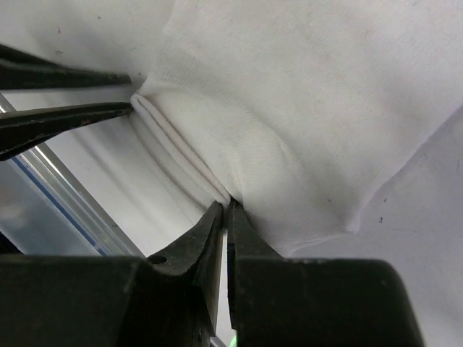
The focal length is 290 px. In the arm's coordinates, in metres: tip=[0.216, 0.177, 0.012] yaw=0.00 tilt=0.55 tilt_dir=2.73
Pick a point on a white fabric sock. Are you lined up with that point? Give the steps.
White fabric sock: at (293, 104)
Going straight down, the gripper lands at: (231, 201)
Offset right in the image ≈ 0.028 m
Offset up in the image ≈ 0.062 m
Image right, in the arm's axes = (cos(yaw), sin(yaw)) = (cos(0.00), sin(0.00)) = (1.000, 0.000)
Image up, in the arm's axes = (-sin(yaw), cos(yaw)) = (0.000, 1.000)
Move = offset right × image right + offset up × image up = 0.028 × (1.000, 0.000) + 0.062 × (0.000, 1.000) = (0.028, 0.062) m
New position = tip + move = (0.216, 0.177) + (0.028, 0.062) = (0.244, 0.239) m
Distance to move = √(0.028² + 0.062²) = 0.068 m
Lined up (within 0.02 m)? 0.068 ≥ 0.02, so no
